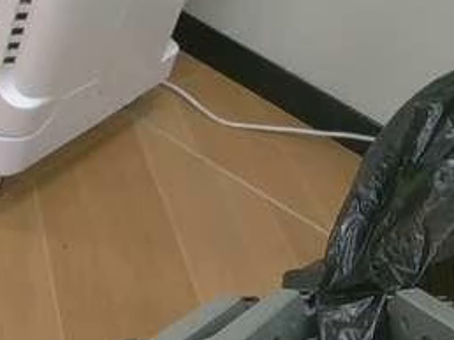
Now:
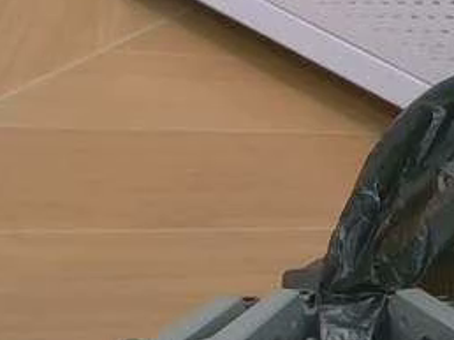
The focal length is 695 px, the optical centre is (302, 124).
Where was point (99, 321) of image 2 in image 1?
out of view
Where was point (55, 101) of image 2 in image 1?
out of view
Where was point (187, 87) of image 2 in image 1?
out of view
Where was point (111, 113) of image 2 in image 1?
out of view
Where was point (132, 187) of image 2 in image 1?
out of view
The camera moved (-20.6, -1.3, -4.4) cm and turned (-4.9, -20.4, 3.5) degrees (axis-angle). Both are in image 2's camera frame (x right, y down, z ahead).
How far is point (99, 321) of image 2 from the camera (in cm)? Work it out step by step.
Match in image 1: out of view, so can't triangulate
Depth by eye ≈ 54.0 cm
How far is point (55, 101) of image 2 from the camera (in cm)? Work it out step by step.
Match in image 1: out of view, so can't triangulate
Depth by eye ≈ 73.4 cm
